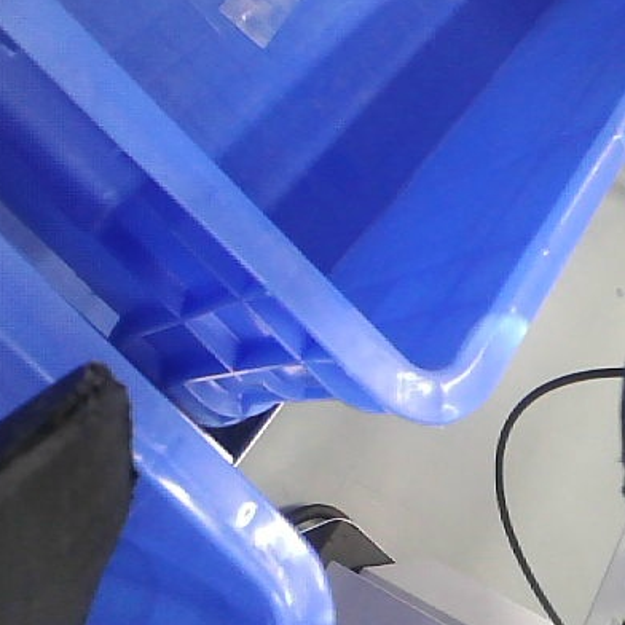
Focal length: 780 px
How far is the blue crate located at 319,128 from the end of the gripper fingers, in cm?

31.8 cm

